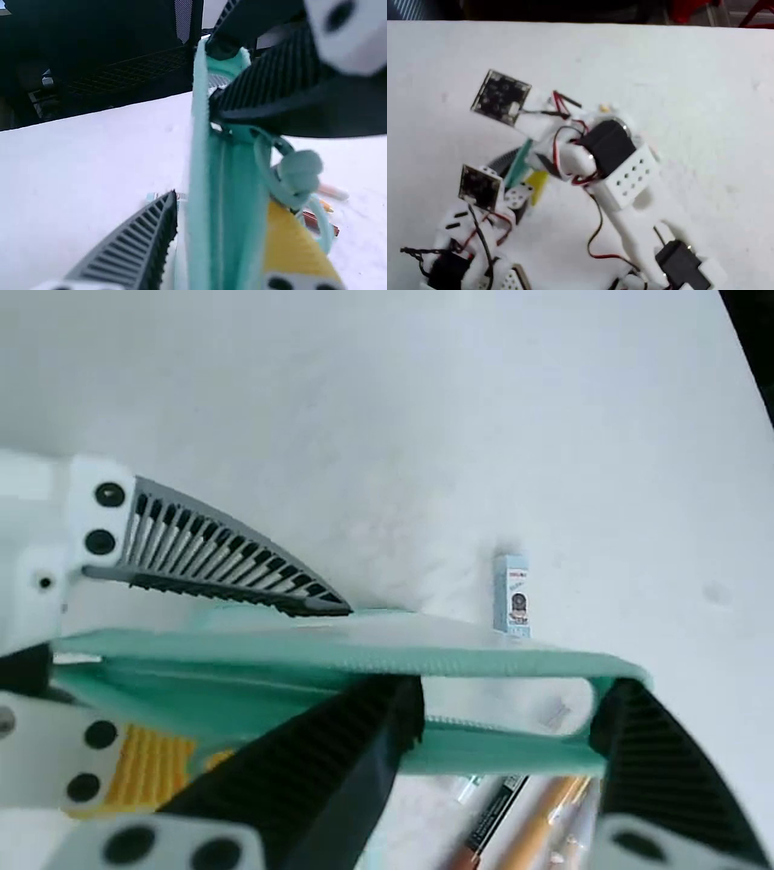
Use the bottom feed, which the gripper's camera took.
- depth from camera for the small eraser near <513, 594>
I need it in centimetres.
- ~30.1 centimetres
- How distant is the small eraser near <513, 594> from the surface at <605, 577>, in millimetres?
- ~56 millimetres
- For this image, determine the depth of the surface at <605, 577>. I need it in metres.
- ~0.311 metres
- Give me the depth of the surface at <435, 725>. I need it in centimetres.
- ~12.6 centimetres
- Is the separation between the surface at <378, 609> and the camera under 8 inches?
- no
